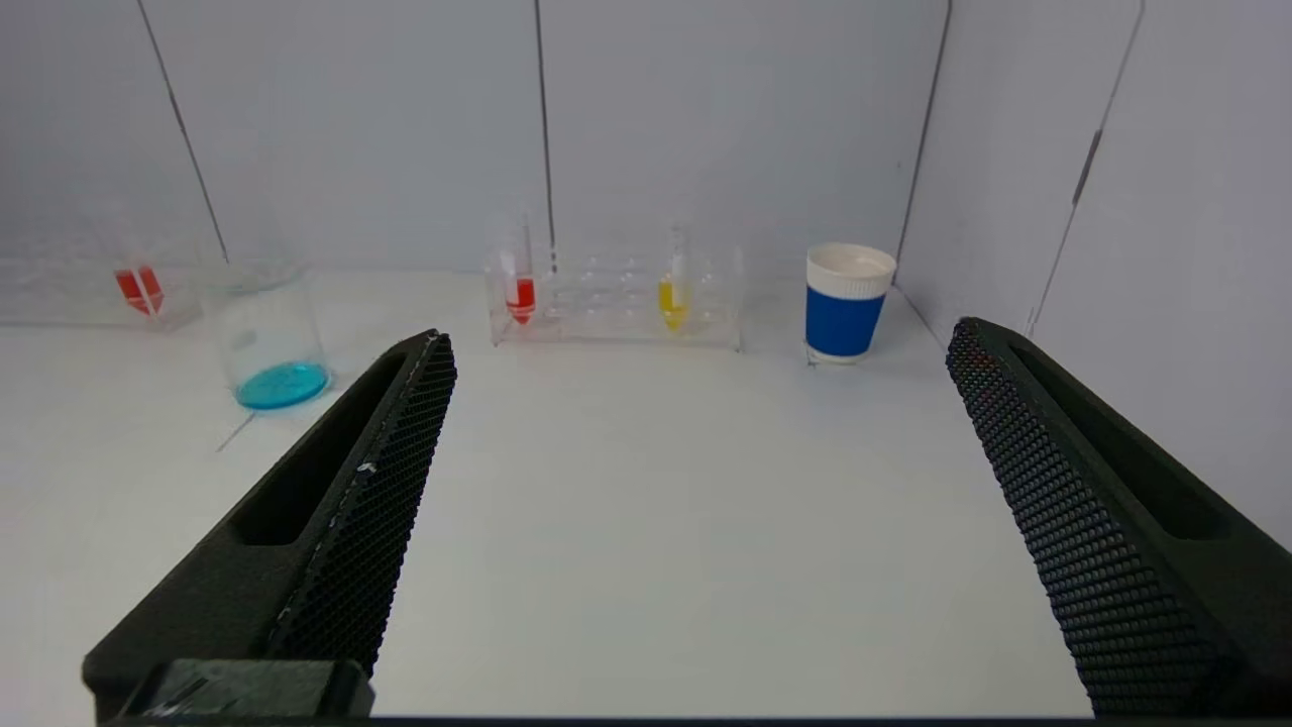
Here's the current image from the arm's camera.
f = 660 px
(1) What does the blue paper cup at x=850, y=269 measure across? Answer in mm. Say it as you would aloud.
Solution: Sixty-three millimetres
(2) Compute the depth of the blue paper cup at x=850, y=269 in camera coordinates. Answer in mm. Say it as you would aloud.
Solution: Five hundred ninety-six millimetres
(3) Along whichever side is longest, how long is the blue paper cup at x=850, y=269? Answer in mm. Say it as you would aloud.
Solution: One hundred nine millimetres
